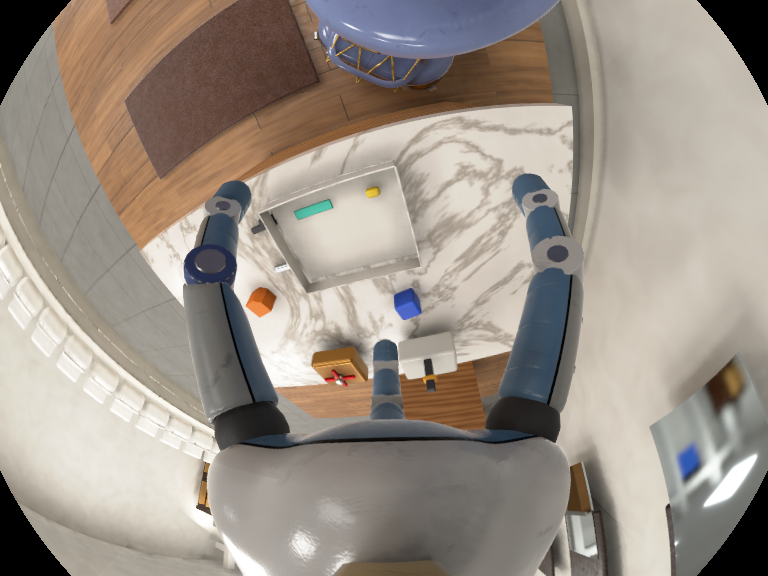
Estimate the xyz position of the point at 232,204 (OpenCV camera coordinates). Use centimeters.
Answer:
(-6.2, -3.4, 8.9)

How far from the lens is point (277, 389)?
271.3 centimetres

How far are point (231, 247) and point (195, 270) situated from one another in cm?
1.9

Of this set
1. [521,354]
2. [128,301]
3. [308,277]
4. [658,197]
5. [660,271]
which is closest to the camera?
[521,354]

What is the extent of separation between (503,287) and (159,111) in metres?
1.741

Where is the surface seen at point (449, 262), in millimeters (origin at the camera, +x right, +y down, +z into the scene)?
(127, -49, 484)

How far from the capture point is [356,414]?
3199mm

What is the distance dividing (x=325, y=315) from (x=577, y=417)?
2.408 metres

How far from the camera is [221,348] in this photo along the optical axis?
0.168 feet

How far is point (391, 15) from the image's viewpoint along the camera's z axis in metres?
0.169

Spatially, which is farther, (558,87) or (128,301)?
(128,301)

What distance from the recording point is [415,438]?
0.030 m

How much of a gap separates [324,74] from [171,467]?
314.98 inches

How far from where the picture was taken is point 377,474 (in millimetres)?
24

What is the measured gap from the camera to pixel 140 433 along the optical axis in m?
3.313

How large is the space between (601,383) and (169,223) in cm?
318.1

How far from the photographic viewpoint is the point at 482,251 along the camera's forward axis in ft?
1.529

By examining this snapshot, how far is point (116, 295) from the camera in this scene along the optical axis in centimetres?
168.5

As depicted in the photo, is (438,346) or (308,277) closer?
(308,277)

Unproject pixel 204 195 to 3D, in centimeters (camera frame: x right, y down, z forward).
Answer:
(-102.6, -52.9, 114.9)

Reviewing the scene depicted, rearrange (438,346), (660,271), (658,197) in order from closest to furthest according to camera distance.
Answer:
1. (438,346)
2. (658,197)
3. (660,271)

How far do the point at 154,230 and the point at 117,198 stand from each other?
44.2 cm
